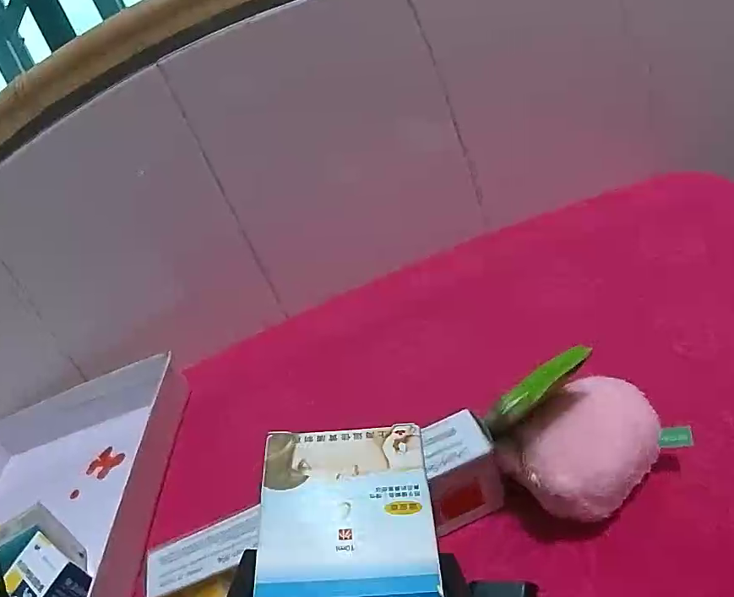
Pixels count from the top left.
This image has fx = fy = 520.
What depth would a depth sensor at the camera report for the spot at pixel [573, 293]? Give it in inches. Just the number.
13.8
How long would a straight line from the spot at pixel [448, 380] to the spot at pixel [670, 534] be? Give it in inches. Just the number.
6.5
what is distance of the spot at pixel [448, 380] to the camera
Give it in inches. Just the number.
12.5
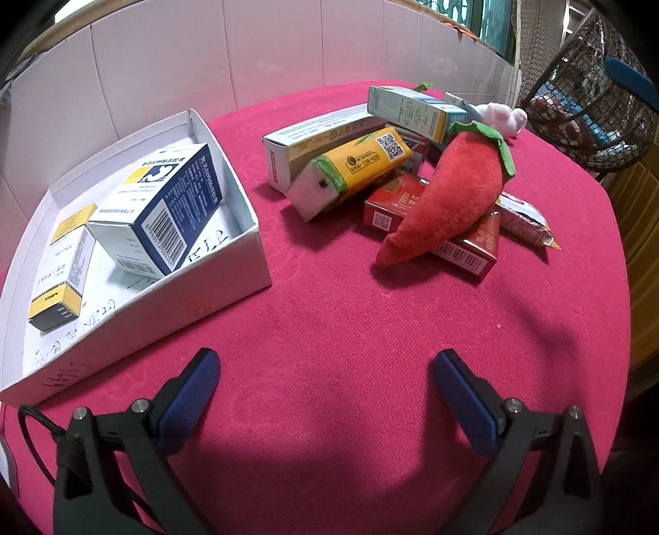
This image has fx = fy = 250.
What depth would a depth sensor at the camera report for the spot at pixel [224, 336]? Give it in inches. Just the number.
4.7
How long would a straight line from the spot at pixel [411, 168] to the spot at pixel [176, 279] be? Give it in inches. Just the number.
6.9
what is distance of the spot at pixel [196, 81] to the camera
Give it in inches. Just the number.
10.1
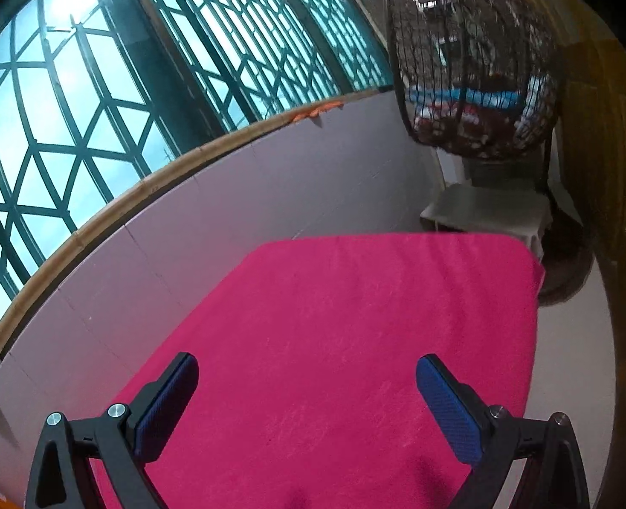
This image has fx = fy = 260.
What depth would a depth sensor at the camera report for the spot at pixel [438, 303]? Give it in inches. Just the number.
10.8
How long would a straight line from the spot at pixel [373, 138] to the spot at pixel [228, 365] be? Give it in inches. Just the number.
45.5
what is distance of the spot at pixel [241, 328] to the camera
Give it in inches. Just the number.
16.0
